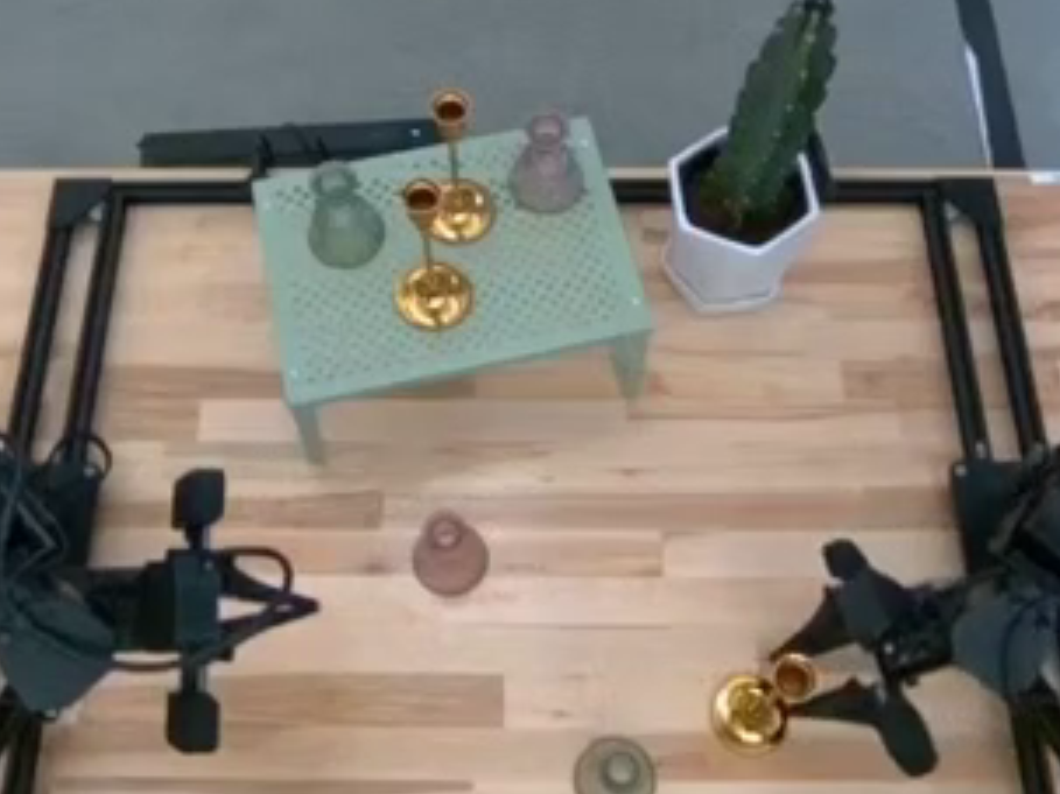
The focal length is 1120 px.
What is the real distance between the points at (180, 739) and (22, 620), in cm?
13.4
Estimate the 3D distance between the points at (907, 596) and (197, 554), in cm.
52.6
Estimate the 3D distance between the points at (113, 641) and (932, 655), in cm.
58.7
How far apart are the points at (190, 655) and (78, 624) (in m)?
0.072
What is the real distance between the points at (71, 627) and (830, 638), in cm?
58.4
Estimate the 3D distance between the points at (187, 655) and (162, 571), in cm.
8.0
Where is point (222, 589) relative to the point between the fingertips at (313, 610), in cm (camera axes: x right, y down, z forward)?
-5.3, -2.3, -3.9
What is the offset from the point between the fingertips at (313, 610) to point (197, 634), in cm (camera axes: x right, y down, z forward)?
-6.7, 0.5, -4.6
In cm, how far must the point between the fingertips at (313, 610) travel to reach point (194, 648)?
8.5
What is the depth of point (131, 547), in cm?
67.5
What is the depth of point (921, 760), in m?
0.807
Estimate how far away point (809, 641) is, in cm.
91.1
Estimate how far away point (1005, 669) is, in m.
0.753
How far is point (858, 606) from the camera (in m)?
0.824
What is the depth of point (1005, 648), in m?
0.753
